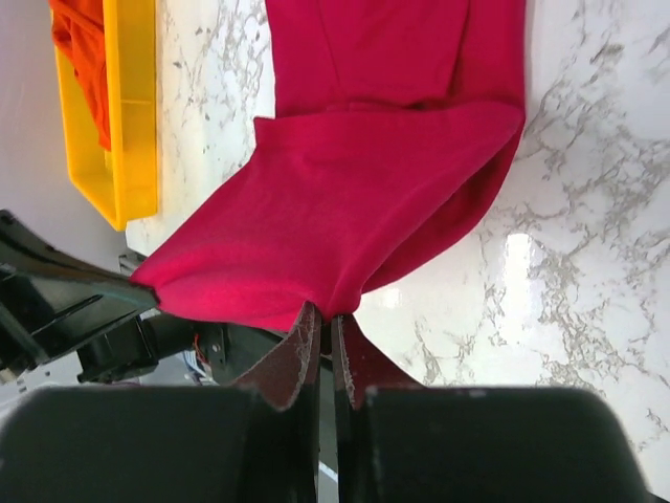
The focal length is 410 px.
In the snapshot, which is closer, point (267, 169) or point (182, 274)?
point (182, 274)

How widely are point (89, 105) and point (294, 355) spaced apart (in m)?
0.59

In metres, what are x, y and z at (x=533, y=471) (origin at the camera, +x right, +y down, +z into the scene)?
(0.015, 0.016, 0.030)

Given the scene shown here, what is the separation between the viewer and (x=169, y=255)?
0.27m

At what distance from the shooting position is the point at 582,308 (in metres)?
0.23

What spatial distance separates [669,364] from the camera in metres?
0.20

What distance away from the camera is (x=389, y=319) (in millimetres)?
334

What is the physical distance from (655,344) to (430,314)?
5.28 inches

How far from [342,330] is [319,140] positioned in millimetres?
215

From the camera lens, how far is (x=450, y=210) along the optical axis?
239 millimetres

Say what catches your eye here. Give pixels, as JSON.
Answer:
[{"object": "red cloth", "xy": [345, 210]}]

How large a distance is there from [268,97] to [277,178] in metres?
0.13

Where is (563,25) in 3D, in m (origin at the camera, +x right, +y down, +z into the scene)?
(0.119, -0.117, 0.208)

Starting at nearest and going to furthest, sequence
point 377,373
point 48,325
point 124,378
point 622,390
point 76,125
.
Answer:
point 377,373
point 622,390
point 48,325
point 124,378
point 76,125

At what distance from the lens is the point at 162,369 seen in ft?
2.45

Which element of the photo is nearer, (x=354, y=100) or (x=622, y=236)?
(x=622, y=236)

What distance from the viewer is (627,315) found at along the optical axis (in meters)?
0.21

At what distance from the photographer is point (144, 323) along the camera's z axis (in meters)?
0.55
